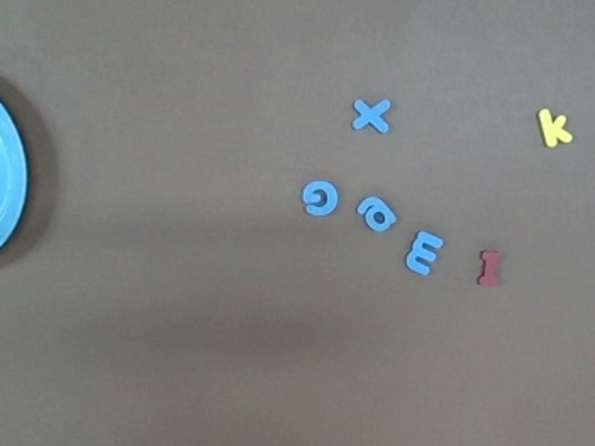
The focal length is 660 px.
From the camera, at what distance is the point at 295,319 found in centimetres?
62.0

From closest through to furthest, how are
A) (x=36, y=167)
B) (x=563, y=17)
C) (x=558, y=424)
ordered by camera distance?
1. (x=563, y=17)
2. (x=558, y=424)
3. (x=36, y=167)

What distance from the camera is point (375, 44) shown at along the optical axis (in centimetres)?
57.9

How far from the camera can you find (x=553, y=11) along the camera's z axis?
55.5 centimetres

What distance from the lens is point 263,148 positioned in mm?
604

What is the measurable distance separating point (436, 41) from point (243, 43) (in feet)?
0.56

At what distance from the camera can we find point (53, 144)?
24.84 inches

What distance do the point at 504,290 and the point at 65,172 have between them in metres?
0.42

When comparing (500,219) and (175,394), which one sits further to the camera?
(175,394)

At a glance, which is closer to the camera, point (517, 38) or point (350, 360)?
point (517, 38)

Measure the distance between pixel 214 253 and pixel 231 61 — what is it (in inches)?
6.84

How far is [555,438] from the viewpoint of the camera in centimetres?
59.9

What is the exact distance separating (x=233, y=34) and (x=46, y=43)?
17.0cm

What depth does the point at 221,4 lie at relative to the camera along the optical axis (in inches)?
23.37

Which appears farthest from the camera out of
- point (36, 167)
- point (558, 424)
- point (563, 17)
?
point (36, 167)

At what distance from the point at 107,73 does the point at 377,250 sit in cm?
29.1

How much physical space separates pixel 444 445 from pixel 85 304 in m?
0.37

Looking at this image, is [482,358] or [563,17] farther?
[482,358]

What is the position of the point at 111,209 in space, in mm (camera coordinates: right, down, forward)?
(-173, -12, 631)

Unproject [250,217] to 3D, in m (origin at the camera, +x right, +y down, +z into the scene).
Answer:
(-0.043, -0.004, 0.614)

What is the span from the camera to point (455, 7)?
566mm

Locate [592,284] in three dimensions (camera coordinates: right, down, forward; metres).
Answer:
(0.270, 0.056, 0.577)

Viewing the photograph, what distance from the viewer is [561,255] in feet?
1.90
